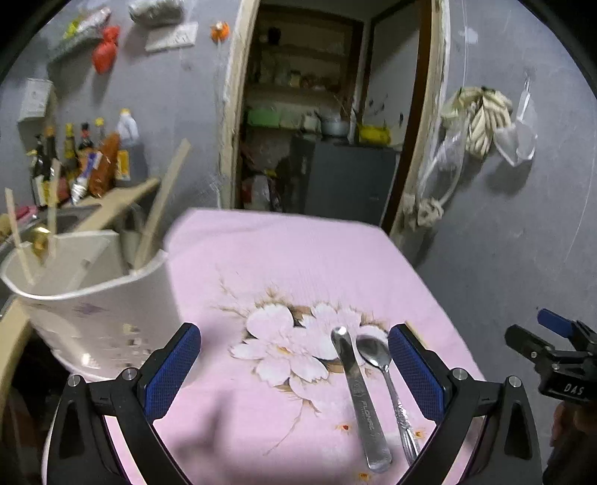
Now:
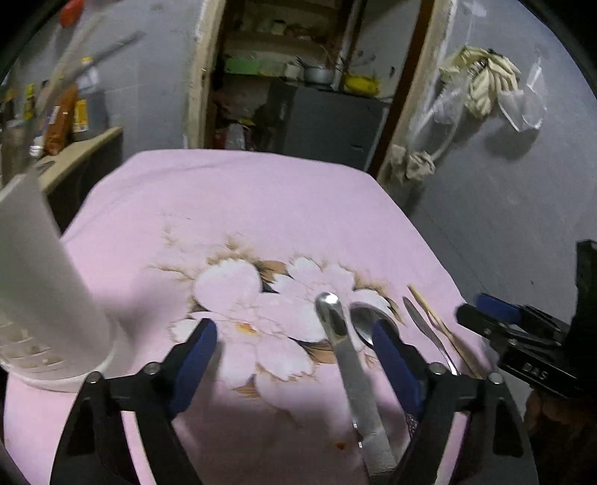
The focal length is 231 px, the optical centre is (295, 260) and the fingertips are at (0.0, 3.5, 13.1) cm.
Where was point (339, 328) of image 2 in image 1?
[347, 350]
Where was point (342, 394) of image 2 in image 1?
[347, 393]
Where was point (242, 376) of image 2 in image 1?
[280, 379]
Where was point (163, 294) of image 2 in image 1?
[224, 326]
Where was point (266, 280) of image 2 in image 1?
[297, 319]
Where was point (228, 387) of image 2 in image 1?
[270, 385]
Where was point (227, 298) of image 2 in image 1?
[270, 330]
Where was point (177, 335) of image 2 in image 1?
[235, 354]
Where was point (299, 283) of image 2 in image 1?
[320, 321]
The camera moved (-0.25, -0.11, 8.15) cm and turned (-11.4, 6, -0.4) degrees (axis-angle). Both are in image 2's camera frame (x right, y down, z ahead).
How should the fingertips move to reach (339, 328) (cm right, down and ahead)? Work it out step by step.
In image 1: (347, 350)
Lens distortion: too large to triangulate
Depth ≈ 16.3 cm
Right of the camera ≈ 3.3 cm
Down from the camera ≈ 5.0 cm
Offset = (right, down, depth) − fingertips = (3.3, 5.0, 16.3) − (0.0, 3.5, 13.1) = (3.3, 1.5, 3.2) cm
Would closing now pinch that exact spot? no
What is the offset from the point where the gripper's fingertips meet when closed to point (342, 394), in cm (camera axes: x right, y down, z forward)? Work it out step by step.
In image 1: (347, 393)
Lens distortion: too large to triangulate
Depth ≈ 12.5 cm
Right of the camera ≈ 3.0 cm
Down from the camera ≈ 8.5 cm
Offset = (right, down, depth) − fingertips = (3.0, 8.5, 12.5) − (0.0, 3.5, 13.1) = (3.0, 5.0, -0.6) cm
Would closing now pinch that exact spot? no
